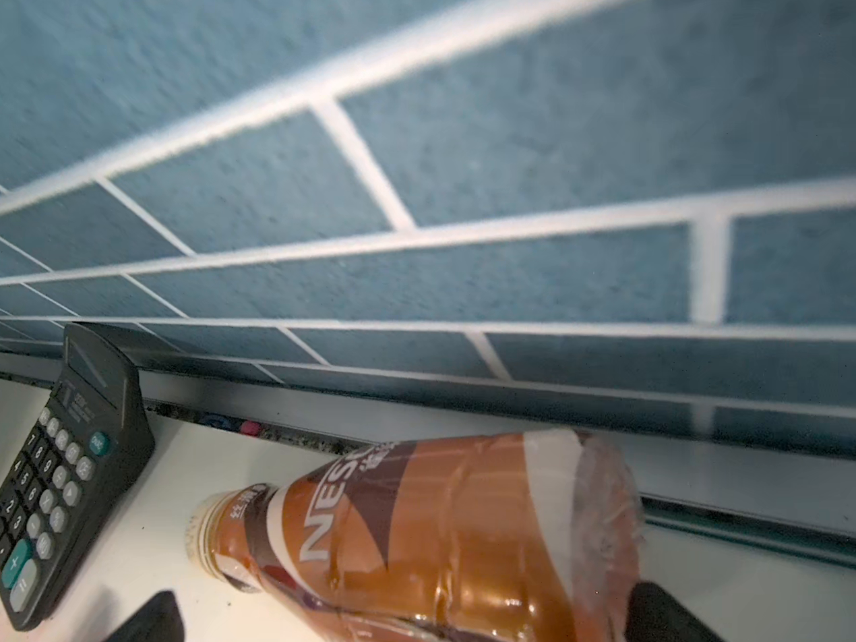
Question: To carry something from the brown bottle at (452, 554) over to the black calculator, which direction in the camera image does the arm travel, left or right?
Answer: Left.

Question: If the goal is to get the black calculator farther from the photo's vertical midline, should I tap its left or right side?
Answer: Right.

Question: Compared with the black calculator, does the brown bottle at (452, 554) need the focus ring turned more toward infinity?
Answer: No.

